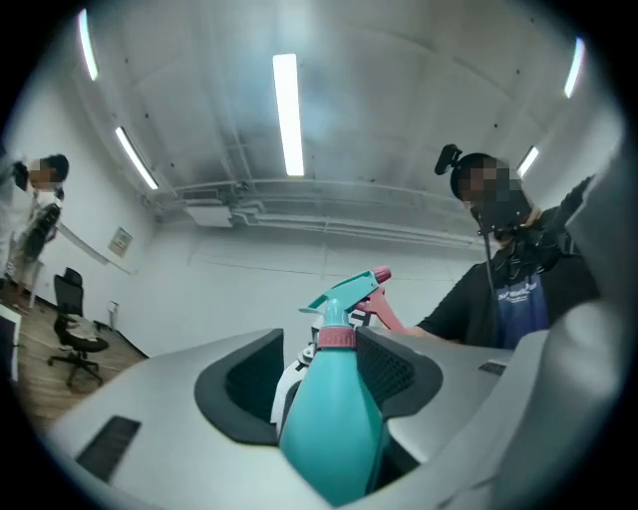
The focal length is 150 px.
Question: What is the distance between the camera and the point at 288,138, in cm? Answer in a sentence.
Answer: The depth of the point at 288,138 is 140.2 cm.

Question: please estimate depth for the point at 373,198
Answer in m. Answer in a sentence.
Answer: Relative to the camera, the point at 373,198 sits at a depth of 3.078 m.

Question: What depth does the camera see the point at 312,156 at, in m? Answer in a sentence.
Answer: From where the picture was taken, the point at 312,156 is about 2.498 m away.

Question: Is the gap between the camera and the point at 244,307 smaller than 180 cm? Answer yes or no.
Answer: no

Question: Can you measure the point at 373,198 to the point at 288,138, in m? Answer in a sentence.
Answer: The real-world distance between the point at 373,198 and the point at 288,138 is approximately 2.259 m.

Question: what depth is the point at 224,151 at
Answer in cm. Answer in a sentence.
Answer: The camera is separated from the point at 224,151 by 202.8 cm.

